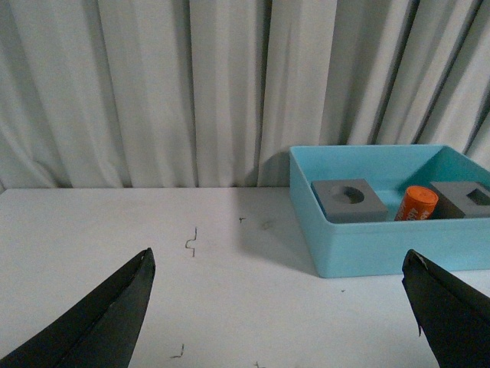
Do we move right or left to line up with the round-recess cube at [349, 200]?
right
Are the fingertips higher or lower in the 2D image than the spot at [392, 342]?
higher
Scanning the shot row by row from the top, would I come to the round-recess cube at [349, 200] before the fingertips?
yes
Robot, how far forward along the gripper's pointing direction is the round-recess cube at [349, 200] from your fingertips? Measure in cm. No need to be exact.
32 cm
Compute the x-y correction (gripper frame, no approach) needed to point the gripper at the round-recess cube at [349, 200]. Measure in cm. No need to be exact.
15 cm to the right, 18 cm down
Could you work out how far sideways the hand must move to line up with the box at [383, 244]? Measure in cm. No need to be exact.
17 cm to the right
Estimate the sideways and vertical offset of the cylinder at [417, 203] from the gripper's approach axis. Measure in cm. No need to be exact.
24 cm to the right, 17 cm down
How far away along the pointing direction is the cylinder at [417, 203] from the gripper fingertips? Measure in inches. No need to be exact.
12 in
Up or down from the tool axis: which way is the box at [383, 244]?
down
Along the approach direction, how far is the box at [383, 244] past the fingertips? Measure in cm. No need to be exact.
23 cm
